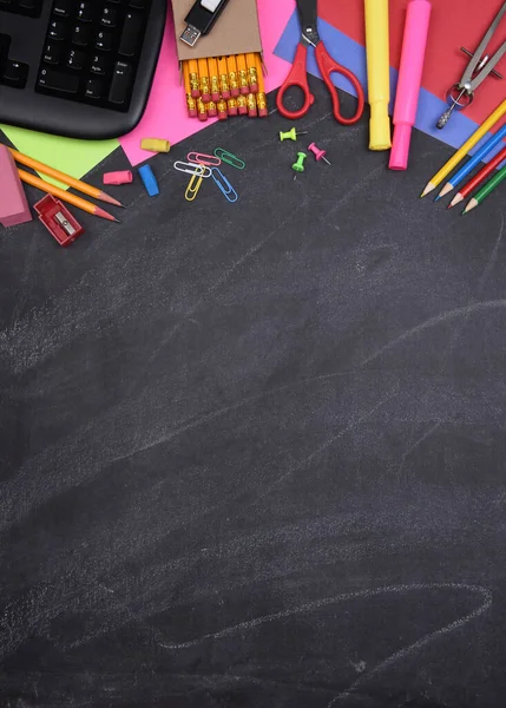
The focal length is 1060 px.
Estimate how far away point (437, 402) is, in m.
0.916
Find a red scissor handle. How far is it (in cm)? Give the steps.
Position in the image: (326, 76)
Endpoints: (319, 44), (356, 122)
Size in pixels = sqrt((356 - 319)**2 + (122 - 44)**2) = 86 px
Physical size ~ 7.5 cm
Depth = focal length * physical size / size in pixels = 1060 * 7.5 / 86 = 92.4 cm
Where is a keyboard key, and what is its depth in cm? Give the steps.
Position in the image: (120, 83)
Endpoints: (116, 103), (124, 63)
Size in pixels = sqrt((124 - 116)**2 + (103 - 63)**2) = 41 px
Physical size ~ 3.4 cm
Depth = focal length * physical size / size in pixels = 1060 * 3.4 / 41 = 87.9 cm
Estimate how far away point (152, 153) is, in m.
0.926
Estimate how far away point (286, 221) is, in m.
0.923
